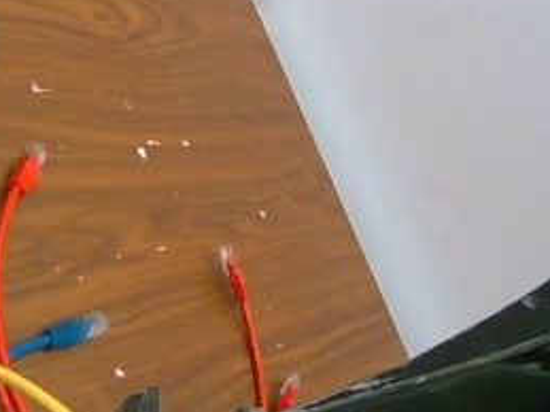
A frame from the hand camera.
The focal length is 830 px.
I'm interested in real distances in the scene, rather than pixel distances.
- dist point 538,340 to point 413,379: 0.028 metres
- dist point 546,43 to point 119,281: 0.474 metres
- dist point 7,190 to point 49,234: 0.036 metres
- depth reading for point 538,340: 0.178 metres
